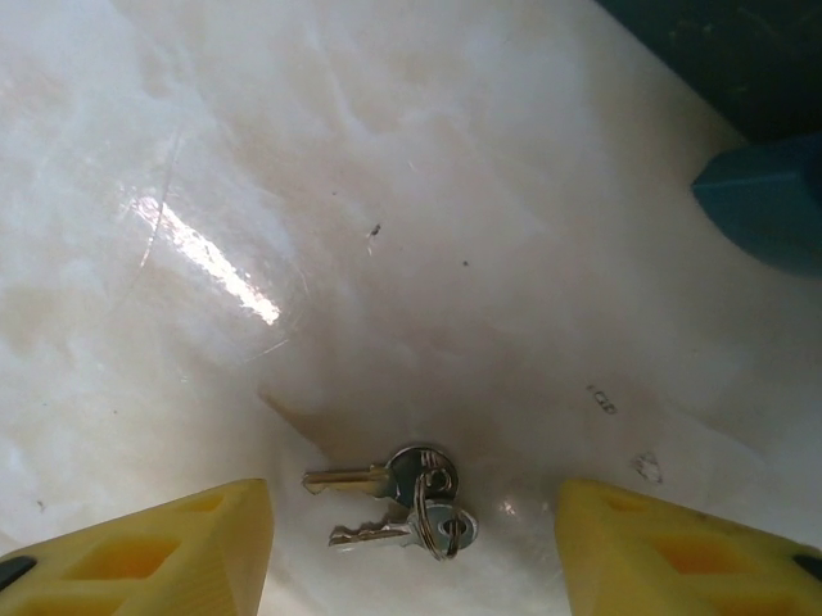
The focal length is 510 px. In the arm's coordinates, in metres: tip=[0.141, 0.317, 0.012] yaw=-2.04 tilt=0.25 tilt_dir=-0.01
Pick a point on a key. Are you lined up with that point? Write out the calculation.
Key: at (392, 480)
Going straight down, the gripper lands at: (417, 491)
Error right in the picture ≈ -0.004 m
Error up in the picture ≈ 0.002 m
Picture right, in the arm's axes = (cos(yaw), sin(yaw)) = (cos(-2.04), sin(-2.04)) = (-0.452, -0.892)
Picture up, in the arm's axes = (-sin(yaw), cos(yaw)) = (0.892, -0.452)
Move = error right · picture right + error up · picture up = -0.004 · (-0.452, -0.892) + 0.002 · (0.892, -0.452) = (0.004, 0.003) m
Goal = tip + move = (0.141, 0.317) + (0.004, 0.003) = (0.145, 0.320) m
Length of the move = √(0.004² + 0.003²) = 0.005 m
Lined up (within 0.02 m)? 0.005 < 0.02, so yes
